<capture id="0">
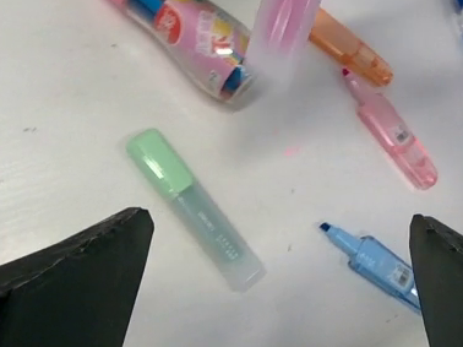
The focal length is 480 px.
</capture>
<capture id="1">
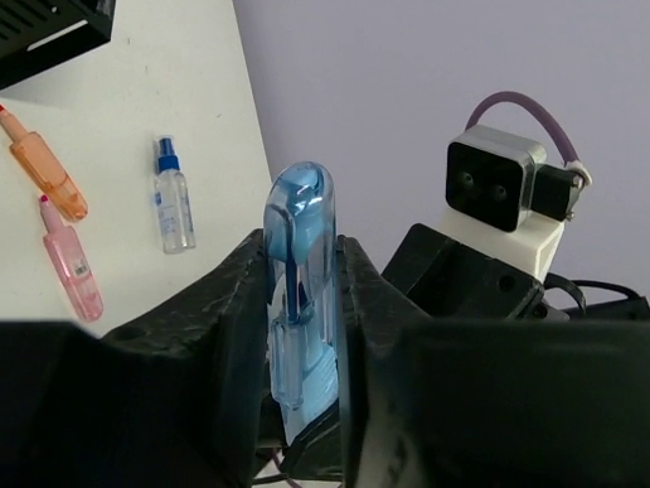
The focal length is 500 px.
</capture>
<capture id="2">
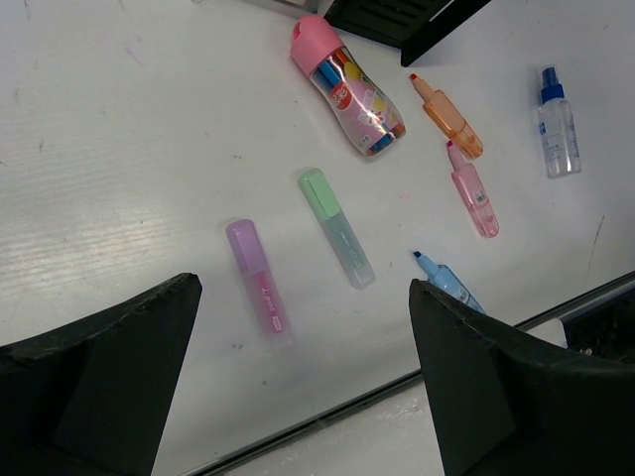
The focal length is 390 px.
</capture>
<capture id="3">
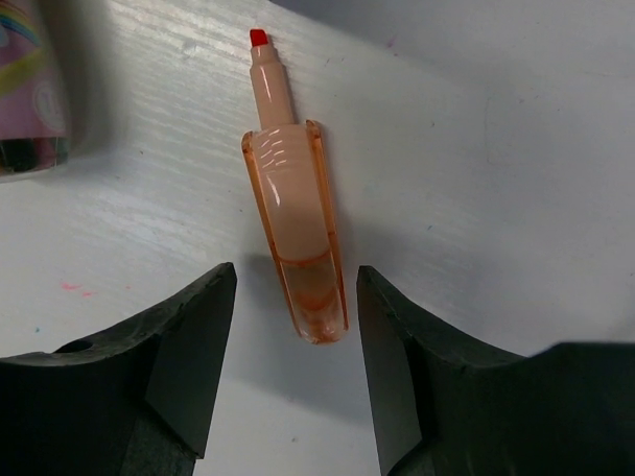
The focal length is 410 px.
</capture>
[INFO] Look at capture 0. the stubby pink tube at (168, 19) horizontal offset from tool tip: 8 centimeters to the left.
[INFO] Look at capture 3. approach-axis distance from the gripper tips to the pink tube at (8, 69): 2 centimeters.
